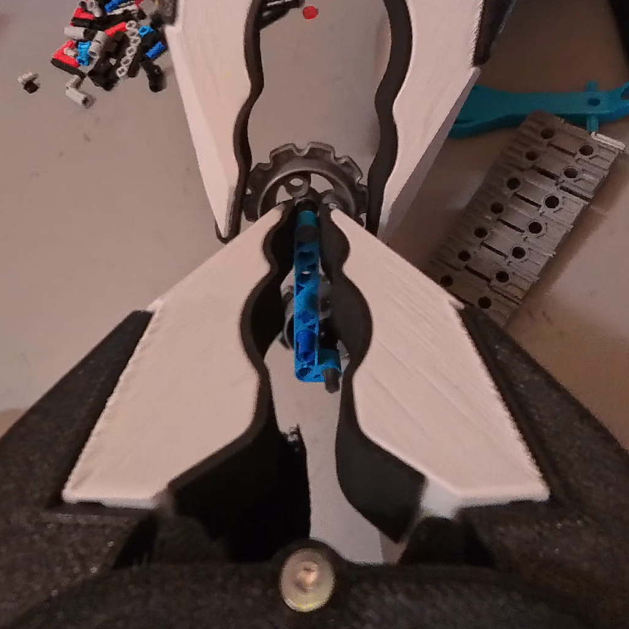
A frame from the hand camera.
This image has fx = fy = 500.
The range from the camera to the blue beam seen at <308, 307> is 14 centimetres.
Depth comparison of point <257, 109> and point <237, 359>: the farther is point <257, 109>.
From the viewpoint of this photo, point <22, 440> is 7 centimetres away.
The z-distance from the camera to point <427, 477> is 7 centimetres.
The picture puts point <424, 409> at a depth of 8 centimetres.
The distance between the lens and point <271, 278> is 10 centimetres.
